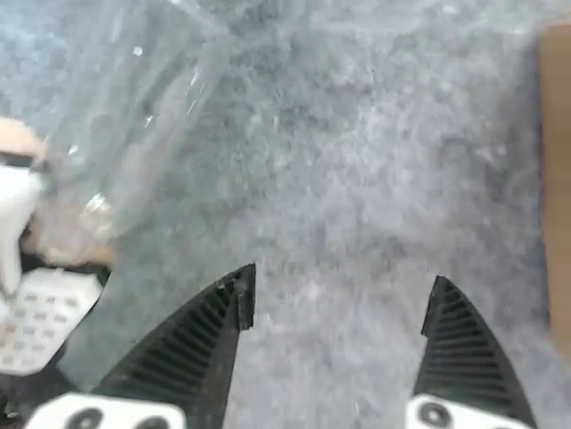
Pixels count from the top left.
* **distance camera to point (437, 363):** 3.6 in.
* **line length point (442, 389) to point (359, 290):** 4.3 in.
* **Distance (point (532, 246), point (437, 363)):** 4.8 in.
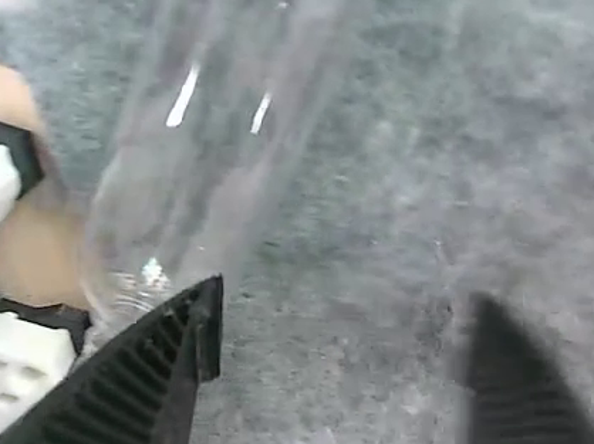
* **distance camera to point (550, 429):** 3.6 in.
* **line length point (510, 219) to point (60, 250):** 4.9 in.
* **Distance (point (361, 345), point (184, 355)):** 3.4 in.
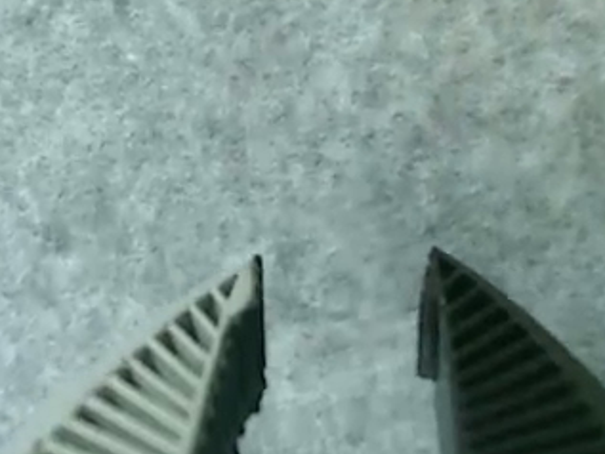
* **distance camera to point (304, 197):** 6.2 in.
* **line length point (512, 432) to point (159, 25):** 4.1 in.
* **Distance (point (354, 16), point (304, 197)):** 1.4 in.
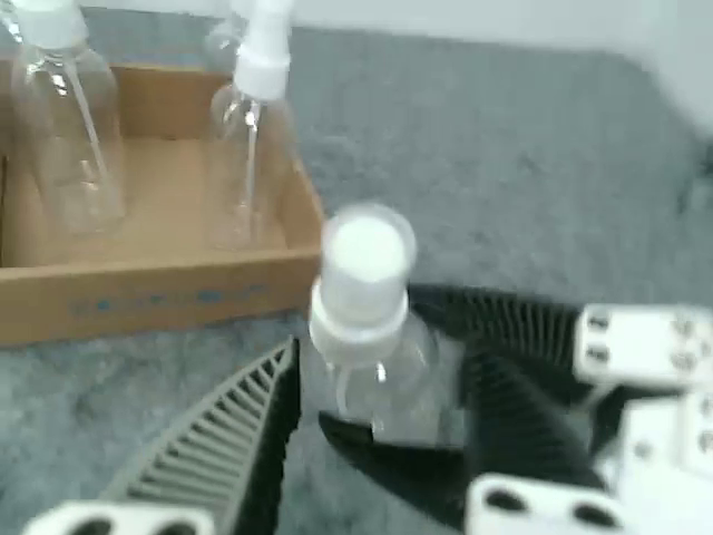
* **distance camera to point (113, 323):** 10.8 in.
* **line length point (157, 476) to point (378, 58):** 20.1 in.
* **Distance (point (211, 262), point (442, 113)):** 12.8 in.
